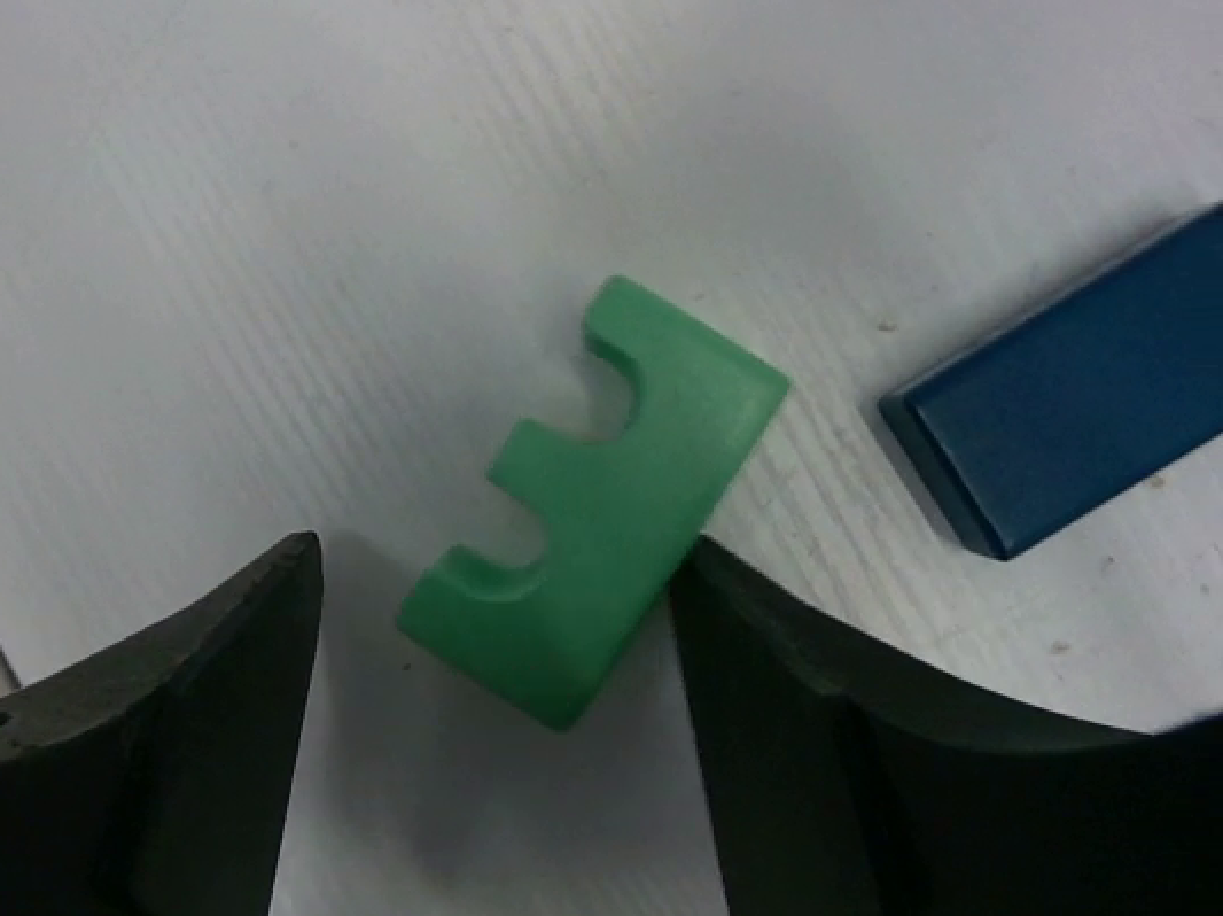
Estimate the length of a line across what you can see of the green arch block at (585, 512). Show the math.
Real span: about 6.4 cm
Edges: (479, 683), (704, 324)
Apparent span = sqrt((704 - 479)^2 + (683 - 324)^2) = 424 px
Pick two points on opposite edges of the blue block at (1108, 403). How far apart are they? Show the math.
Real span: about 2.9 cm
Edges: (1051, 304), (1149, 473)
Apparent span = sqrt((1149 - 1051)^2 + (473 - 304)^2) = 195 px
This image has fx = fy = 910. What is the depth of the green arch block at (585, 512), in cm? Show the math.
Depth = focal length * real span / apparent span = 910 * 6.4 / 424 = 13.7 cm
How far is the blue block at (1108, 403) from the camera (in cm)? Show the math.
Depth = focal length * real span / apparent span = 910 * 2.9 / 195 = 13.5 cm
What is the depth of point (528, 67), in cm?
15.5
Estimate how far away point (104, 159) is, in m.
0.160
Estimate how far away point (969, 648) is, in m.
0.149
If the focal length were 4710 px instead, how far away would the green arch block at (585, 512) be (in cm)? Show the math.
Depth = focal length * real span / apparent span = 4710 * 6.4 / 424 = 71.1 cm
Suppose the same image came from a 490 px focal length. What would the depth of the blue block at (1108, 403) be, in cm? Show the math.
Depth = focal length * real span / apparent span = 490 * 2.9 / 195 = 7.3 cm
